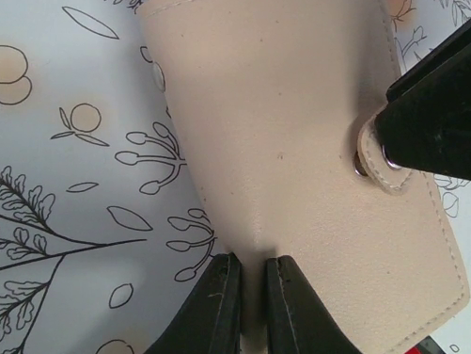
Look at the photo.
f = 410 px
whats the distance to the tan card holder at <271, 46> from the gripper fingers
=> The tan card holder at <271, 46> is 2 in away.
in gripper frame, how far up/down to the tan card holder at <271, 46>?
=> In the gripper frame, the vertical correction needed to align with the tan card holder at <271, 46> is 2 in up.
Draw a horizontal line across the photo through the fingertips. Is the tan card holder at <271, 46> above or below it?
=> The tan card holder at <271, 46> appears above the fingertips in the photo.
